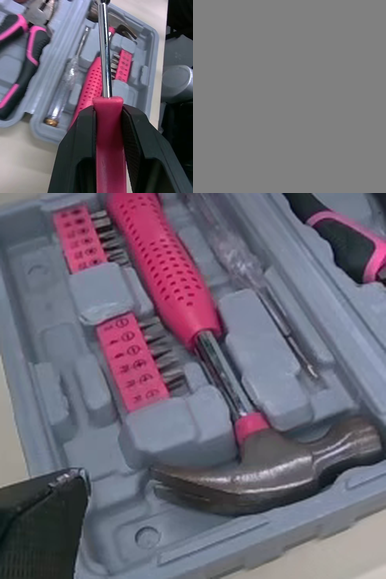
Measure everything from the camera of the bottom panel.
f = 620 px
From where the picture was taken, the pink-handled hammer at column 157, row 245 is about 0.270 meters away.
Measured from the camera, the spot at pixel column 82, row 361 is 0.237 meters away.
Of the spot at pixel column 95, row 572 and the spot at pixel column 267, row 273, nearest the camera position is the spot at pixel column 95, row 572.
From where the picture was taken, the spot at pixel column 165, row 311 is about 0.249 meters away.
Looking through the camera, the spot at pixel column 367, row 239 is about 0.254 meters away.
